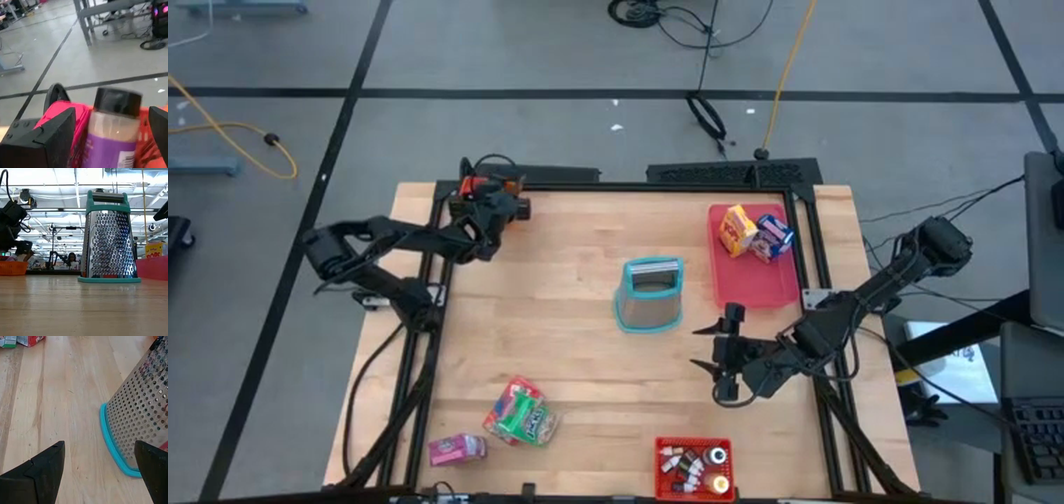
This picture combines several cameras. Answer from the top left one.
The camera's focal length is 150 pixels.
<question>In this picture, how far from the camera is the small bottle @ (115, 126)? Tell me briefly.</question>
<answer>It's about 13 cm away.</answer>
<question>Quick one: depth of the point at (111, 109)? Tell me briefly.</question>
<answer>14 cm from the camera.</answer>
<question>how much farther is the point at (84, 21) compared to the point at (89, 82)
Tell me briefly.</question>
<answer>The point at (84, 21) is farther by 55 cm.</answer>
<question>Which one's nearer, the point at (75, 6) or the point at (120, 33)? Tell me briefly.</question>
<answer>The point at (75, 6) is closest.</answer>
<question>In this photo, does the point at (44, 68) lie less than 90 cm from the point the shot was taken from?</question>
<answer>no</answer>
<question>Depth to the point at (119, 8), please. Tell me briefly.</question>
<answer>Estimated at 204 cm.</answer>
